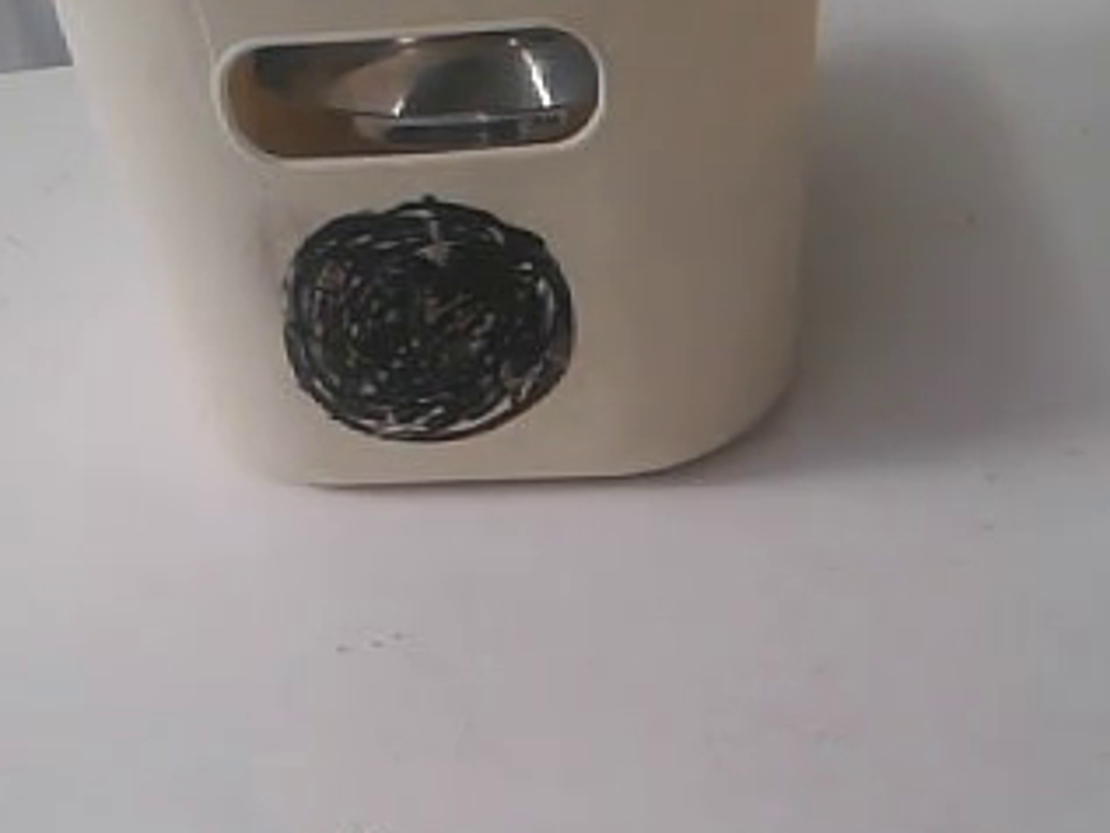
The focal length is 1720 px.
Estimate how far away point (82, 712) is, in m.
0.381
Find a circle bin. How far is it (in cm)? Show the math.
Position in the image: (688, 260)
Edge pixels: (134, 180), (803, 180)
Size in the image = 803 - 134 = 669 px
Actual size ~ 15.1 cm
Distance from the camera = focal length * actual size / size in the image = 1720 * 15.1 / 669 = 38.8 cm
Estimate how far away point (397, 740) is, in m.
0.362
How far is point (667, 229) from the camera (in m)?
0.374
